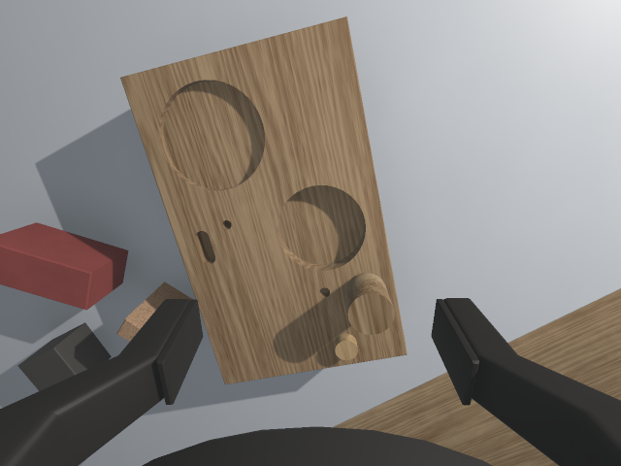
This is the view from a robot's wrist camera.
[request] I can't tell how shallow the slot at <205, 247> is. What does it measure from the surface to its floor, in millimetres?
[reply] 8 mm
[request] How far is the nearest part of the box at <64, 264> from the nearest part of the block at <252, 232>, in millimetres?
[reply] 61 mm
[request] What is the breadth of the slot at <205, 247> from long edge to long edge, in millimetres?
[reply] 8 mm
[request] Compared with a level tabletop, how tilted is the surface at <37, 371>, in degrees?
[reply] 0 degrees
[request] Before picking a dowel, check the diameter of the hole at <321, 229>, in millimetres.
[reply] 47 mm
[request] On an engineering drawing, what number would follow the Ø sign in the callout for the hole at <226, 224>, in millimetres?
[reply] 5 mm
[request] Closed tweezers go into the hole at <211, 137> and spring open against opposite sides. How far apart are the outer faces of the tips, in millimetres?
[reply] 53 mm
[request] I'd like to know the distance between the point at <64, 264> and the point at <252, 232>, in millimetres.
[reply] 119 mm
